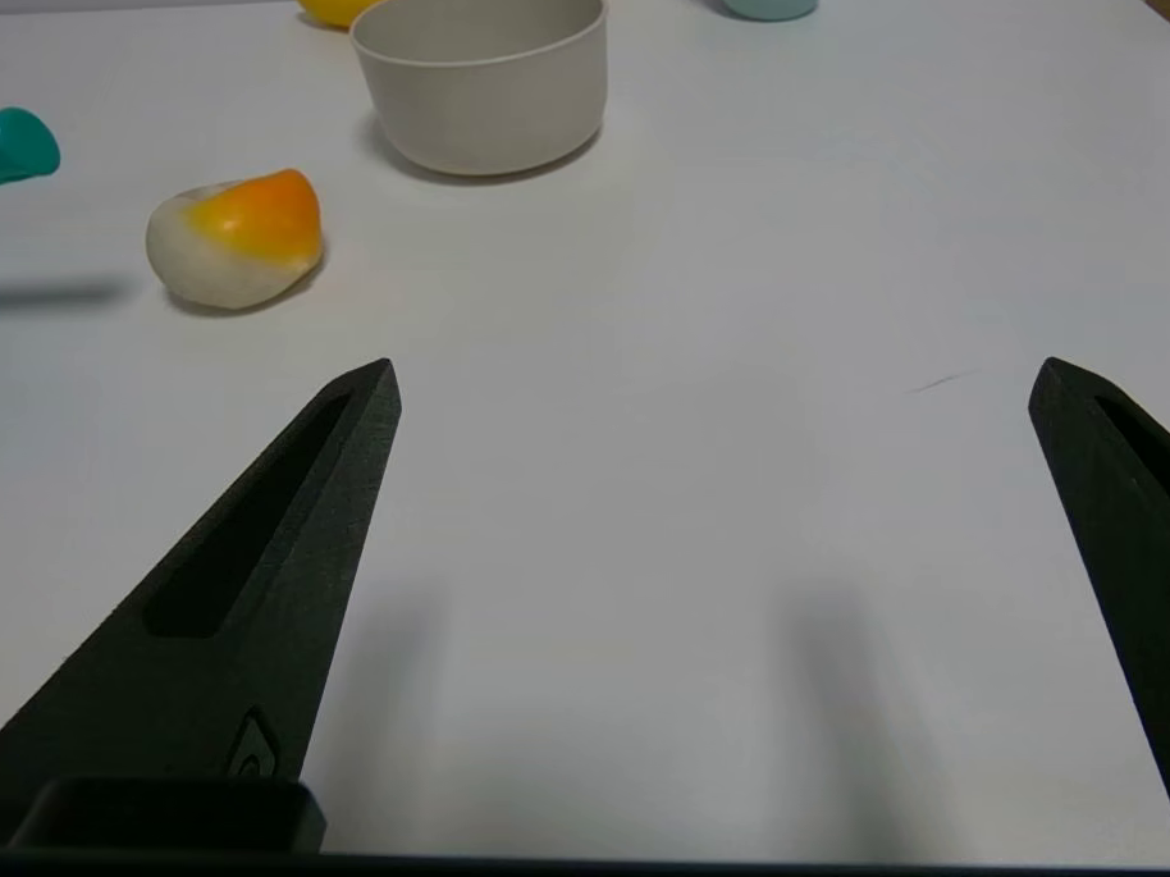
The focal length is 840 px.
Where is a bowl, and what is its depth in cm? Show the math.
Pixel: (494, 110)
Opposite edges: (364, 74), (606, 74)
Apparent size = 606 − 364 = 242 px
Actual size ≈ 10.7 cm
Distance = focal length × actual size / apparent size = 840 × 10.7 / 242 = 37.1 cm
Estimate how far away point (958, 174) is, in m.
0.383
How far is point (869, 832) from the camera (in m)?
0.171
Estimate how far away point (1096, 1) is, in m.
0.532
